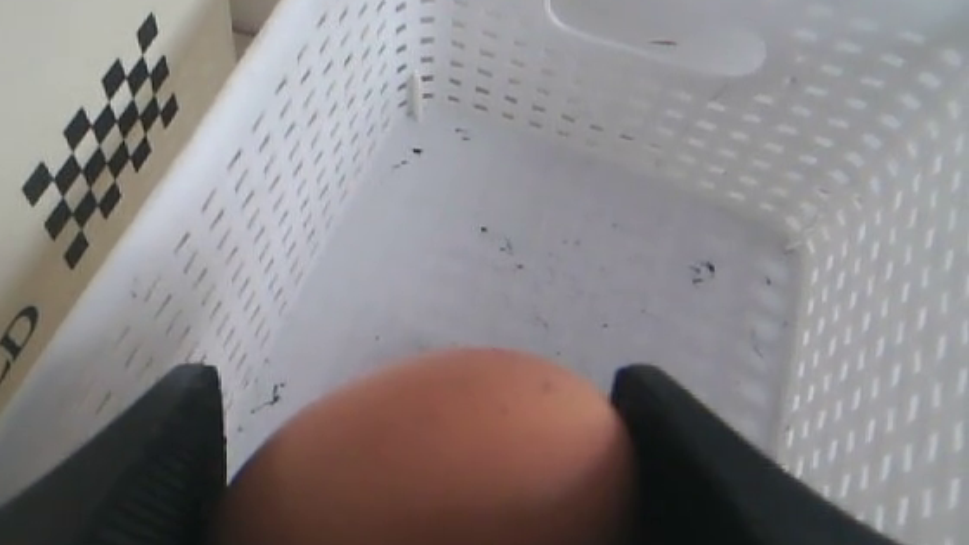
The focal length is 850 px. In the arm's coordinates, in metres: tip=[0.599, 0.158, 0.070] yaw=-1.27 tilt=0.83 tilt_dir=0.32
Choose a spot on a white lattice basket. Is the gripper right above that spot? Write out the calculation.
White lattice basket: at (641, 239)
Going straight down, the gripper lands at: (423, 428)
Offset right in the picture: about 0.064 m
Offset up in the picture: about 0.073 m
Picture right, in the arm's axes = (cos(yaw), sin(yaw)) = (cos(-1.27), sin(-1.27)) = (0.296, -0.955)
Picture up, in the arm's axes = (-sin(yaw), cos(yaw)) = (0.955, 0.296)
Move = offset right * picture right + offset up * picture up = 0.064 * (0.296, -0.955) + 0.073 * (0.955, 0.296) = (0.089, -0.040) m
Target = tip + move = (0.599, 0.158) + (0.089, -0.040) = (0.688, 0.118) m
Distance to move = sqrt(0.089^2 + (-0.040)^2) = 0.098 m
Lined up (within 0.02 m)? 0.098 >= 0.02, so no
